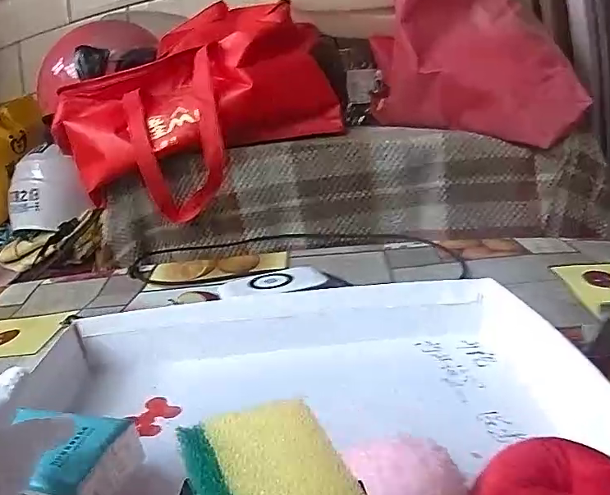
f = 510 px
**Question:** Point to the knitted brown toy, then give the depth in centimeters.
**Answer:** not visible

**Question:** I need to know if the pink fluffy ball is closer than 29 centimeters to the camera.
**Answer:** yes

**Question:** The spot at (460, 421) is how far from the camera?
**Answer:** 24.8 centimeters

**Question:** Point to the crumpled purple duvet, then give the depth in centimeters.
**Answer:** not in this picture

